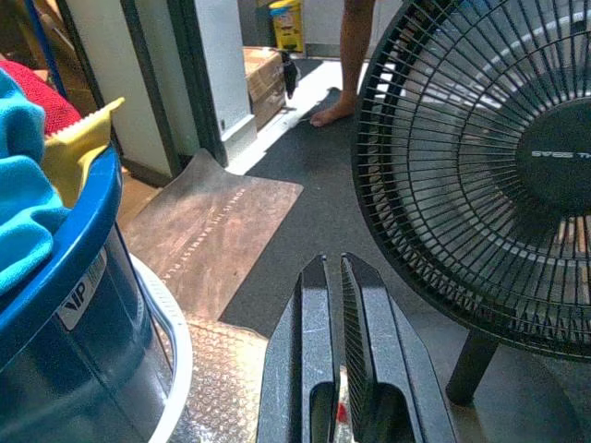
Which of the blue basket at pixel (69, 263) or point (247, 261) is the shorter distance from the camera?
the blue basket at pixel (69, 263)
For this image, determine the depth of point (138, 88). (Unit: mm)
935mm
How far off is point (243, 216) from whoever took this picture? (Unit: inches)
38.6in
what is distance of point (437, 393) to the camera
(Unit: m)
0.069m
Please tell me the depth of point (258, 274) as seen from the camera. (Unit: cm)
84.1cm
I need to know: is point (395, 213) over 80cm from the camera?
no
